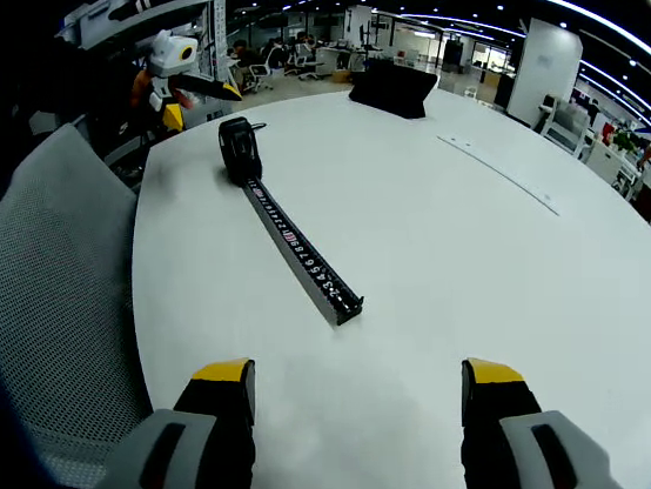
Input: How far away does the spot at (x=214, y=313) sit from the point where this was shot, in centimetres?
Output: around 20.2 cm
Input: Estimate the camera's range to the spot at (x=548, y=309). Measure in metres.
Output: around 0.178 m
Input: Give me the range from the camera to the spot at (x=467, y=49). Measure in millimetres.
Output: around 3970 mm
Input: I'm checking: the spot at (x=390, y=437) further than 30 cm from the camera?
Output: no
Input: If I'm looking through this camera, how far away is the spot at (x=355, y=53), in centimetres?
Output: around 386.7 cm
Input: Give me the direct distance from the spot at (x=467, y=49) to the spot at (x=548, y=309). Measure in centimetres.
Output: around 692.7 cm
